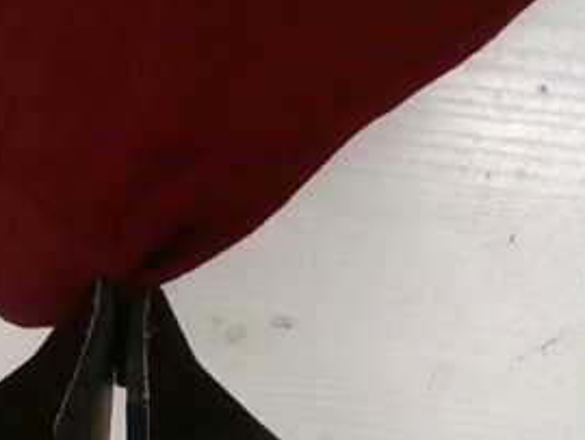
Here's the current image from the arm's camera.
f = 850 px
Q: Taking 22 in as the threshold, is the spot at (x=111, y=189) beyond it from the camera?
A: No.
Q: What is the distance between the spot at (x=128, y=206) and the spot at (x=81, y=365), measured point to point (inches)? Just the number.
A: 5.8
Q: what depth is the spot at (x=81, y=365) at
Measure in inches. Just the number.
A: 4.0
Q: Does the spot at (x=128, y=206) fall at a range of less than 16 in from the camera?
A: Yes.
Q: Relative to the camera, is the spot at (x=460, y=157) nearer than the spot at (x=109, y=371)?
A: No.
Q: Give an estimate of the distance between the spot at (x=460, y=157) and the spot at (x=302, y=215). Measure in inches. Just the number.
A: 1.8
